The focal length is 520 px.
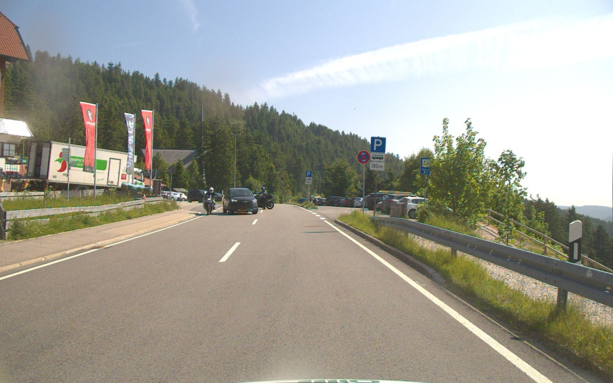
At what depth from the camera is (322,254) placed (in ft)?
40.2

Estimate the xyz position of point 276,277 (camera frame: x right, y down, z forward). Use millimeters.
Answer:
(-606, 1474, 8942)

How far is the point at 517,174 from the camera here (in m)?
19.2

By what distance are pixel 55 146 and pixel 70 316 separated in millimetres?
32694

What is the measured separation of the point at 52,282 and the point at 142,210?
750 inches

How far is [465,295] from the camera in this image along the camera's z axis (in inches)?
301

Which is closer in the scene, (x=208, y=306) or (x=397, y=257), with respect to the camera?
(x=208, y=306)

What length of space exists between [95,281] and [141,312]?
257cm

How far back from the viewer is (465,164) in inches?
875

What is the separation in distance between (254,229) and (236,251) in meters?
7.24

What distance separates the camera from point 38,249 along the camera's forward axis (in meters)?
12.5

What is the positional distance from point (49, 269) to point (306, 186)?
41.0m

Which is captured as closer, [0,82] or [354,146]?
[354,146]

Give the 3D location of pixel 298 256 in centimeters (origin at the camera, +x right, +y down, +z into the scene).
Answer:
(-28, 149, 1178)

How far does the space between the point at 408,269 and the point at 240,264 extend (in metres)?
3.37

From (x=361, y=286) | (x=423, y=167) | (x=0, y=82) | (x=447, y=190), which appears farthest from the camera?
(x=0, y=82)

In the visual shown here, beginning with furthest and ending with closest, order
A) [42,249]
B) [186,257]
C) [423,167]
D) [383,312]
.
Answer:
1. [423,167]
2. [42,249]
3. [186,257]
4. [383,312]

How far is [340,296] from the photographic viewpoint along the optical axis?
24.7ft

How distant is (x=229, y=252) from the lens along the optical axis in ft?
41.1

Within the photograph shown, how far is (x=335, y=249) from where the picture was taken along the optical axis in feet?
43.6

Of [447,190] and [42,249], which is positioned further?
[447,190]

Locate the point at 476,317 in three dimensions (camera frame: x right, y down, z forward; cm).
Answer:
(203, 151, 632)

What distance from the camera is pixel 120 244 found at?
14699 mm
